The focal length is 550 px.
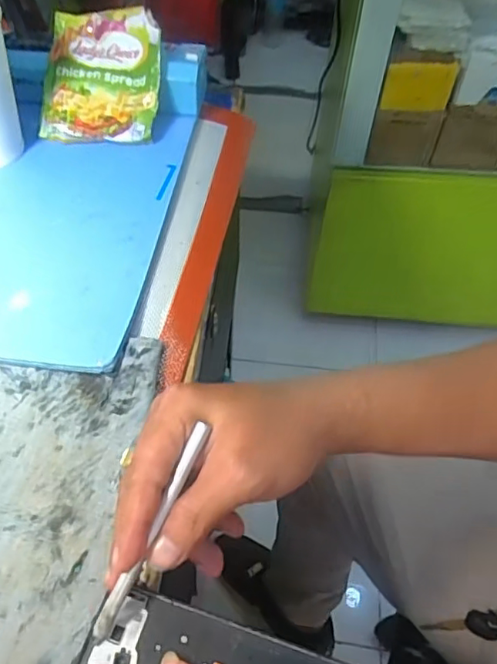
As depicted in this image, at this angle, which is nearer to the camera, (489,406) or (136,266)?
(489,406)

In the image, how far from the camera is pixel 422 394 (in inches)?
12.69

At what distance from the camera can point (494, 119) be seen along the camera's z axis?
1039 mm

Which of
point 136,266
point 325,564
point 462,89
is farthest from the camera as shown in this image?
point 462,89

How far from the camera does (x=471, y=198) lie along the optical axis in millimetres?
1147

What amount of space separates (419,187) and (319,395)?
3.018ft

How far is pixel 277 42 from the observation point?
2427 mm

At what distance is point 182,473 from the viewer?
0.264 meters

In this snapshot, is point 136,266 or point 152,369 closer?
point 152,369

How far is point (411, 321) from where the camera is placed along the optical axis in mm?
1425

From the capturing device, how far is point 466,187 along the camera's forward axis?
1.125 metres

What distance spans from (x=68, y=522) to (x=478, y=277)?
3.961ft

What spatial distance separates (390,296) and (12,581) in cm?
119.9

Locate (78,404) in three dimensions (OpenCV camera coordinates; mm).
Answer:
(-110, 47, 344)

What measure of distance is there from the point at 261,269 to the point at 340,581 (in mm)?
906

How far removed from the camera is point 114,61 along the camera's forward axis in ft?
1.705

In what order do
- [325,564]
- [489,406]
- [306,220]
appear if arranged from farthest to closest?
[306,220], [325,564], [489,406]

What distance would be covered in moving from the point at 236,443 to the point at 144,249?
0.698 feet

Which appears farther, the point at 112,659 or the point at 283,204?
the point at 283,204

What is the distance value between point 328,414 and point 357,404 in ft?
0.070

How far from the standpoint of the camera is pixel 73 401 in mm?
346

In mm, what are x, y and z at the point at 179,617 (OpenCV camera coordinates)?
(-36, 148, 270)

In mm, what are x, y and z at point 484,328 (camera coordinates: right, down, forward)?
(567, 0, 1414)
